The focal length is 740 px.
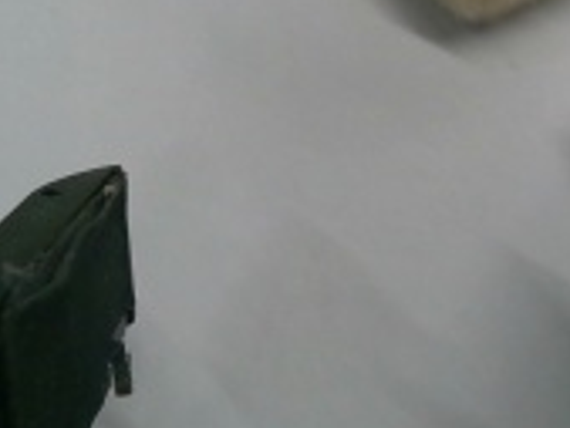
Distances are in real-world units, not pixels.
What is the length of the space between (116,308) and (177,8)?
85 mm

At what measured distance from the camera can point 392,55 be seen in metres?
0.14

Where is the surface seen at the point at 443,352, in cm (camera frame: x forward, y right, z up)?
(11.9, 2.6, -2.2)

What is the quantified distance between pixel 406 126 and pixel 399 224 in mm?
20

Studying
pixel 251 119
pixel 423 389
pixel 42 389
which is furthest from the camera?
pixel 251 119

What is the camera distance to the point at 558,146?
13.3 cm

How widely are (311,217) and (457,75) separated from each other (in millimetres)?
41

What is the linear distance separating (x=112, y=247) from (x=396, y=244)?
0.06m

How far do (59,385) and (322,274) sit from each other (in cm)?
5.9

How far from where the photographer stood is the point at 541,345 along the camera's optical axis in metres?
0.12

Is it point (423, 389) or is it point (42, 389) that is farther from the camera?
point (423, 389)

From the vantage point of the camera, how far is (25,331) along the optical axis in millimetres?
68

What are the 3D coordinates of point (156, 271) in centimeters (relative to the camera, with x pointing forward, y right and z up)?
(13.0, -2.2, -1.0)

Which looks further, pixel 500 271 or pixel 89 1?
pixel 89 1

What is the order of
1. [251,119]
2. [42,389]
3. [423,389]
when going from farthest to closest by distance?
[251,119] → [423,389] → [42,389]

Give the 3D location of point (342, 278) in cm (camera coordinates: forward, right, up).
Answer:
(12.6, 1.0, -1.1)

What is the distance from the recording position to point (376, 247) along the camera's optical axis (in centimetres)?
12.8

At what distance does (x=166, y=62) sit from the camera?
0.489 feet

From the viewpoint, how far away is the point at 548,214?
5.02 inches

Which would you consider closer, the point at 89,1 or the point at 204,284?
the point at 204,284

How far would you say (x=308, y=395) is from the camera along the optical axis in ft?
0.39

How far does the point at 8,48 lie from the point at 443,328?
0.10 metres

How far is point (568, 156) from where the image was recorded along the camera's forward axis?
13.2 centimetres
